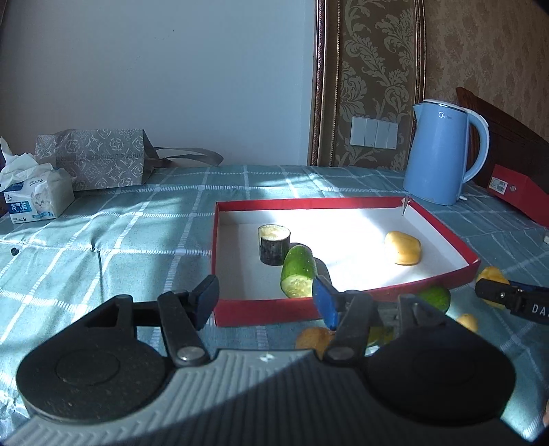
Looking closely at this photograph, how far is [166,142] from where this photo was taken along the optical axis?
708 mm

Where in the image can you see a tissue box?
(38, 196)

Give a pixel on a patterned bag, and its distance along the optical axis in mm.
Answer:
(100,158), 445 mm

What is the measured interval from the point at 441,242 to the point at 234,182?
15.90 inches

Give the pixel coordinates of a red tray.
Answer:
[220,213]

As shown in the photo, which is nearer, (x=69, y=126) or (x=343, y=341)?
(x=343, y=341)

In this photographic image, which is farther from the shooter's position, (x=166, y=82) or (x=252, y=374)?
(x=166, y=82)

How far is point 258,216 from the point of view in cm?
36.1

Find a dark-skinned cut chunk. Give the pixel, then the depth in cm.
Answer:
(273, 249), 26.7 cm

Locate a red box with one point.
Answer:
(518, 196)

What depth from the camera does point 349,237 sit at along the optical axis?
0.333m

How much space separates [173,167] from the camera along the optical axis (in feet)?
1.979

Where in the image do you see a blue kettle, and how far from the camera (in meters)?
(439,151), 0.462 meters

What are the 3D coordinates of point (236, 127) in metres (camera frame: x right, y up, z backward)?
(-0.087, 0.265, -0.707)

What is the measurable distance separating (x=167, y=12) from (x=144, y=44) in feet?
0.404

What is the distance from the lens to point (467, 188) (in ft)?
2.041

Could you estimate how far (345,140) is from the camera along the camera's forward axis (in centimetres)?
72.6

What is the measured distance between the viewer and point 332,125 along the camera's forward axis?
2.278 ft

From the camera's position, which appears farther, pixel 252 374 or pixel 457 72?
pixel 457 72

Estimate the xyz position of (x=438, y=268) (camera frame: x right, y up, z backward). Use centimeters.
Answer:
(22.3, -6.6, -27.5)

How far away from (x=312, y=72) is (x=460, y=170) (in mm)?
470

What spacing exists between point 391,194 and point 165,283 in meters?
0.488

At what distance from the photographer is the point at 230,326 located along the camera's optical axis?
0.202 meters
